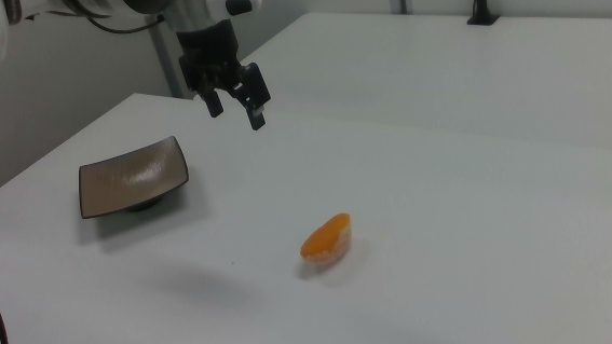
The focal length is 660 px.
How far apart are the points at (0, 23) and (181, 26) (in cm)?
28.7
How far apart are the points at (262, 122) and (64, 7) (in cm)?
30.0
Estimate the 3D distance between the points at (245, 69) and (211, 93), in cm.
12.6
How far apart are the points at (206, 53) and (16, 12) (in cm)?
23.5
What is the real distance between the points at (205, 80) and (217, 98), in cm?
6.9
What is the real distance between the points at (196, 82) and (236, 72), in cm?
11.7
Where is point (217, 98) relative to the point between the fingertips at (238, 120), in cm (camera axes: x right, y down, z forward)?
-3.4, -3.4, 1.6
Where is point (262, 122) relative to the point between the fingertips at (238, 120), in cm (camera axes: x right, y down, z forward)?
4.2, 0.5, -3.9
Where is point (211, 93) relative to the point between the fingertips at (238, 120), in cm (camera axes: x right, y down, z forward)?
-4.1, -4.1, 0.5
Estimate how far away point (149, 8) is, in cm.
74.8
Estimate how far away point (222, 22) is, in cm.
88.2
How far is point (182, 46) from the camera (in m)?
0.883
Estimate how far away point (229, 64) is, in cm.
89.3
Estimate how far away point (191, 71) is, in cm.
96.5
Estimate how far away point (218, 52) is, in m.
0.877
